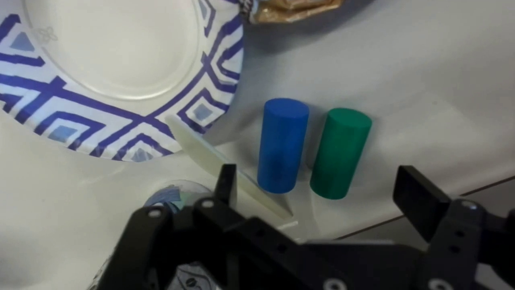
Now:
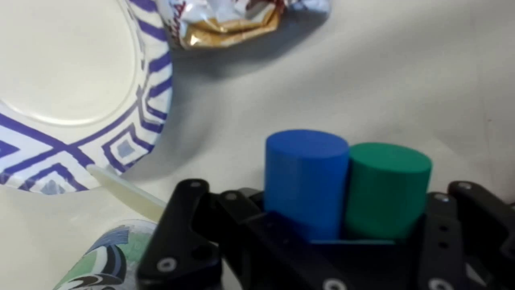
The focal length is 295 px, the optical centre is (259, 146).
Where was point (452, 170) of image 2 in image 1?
[478, 140]
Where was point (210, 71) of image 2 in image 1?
[263, 43]
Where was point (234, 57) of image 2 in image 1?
[287, 30]
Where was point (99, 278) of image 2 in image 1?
hidden
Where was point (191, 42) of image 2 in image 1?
[260, 19]
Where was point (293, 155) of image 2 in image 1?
moved
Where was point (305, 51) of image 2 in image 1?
[356, 25]
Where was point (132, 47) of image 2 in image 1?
[194, 16]
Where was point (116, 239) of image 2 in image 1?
[169, 197]
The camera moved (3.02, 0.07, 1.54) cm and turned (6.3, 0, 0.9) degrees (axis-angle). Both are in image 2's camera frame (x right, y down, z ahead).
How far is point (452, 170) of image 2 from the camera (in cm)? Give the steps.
Match in image 1: (478, 140)
Lens distortion: small
Corrected for the turn = (478, 140) rotated by (-6.3, 0, -0.9) degrees = (479, 169)
Shift in x = 479 − 452 = 27 px
Pixels from centre = 479 − 259 = 220 px
Depth = (focal length × move right − pixels from centre × move ahead) / shift = (295 × 3.02 − 220 × 1.54) / 27 = (890.9 − 338.8) / 27 = 552.1 / 27 = 20.4 cm
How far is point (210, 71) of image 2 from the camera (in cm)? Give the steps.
Match in image 1: (263, 43)
Lens distortion: small
Corrected for the turn = (263, 43) rotated by (-6.3, 0, -0.9) degrees = (262, 78)
Shift in x = 262 − 210 = 52 px
Pixels from centre = 262 − 259 = 3 px
Depth = (focal length × move right − pixels from centre × move ahead) / shift = (295 × 3.02 − 3 × 1.54) / 52 = (890.9 − 4.62) / 52 = 886.28 / 52 = 17.0 cm
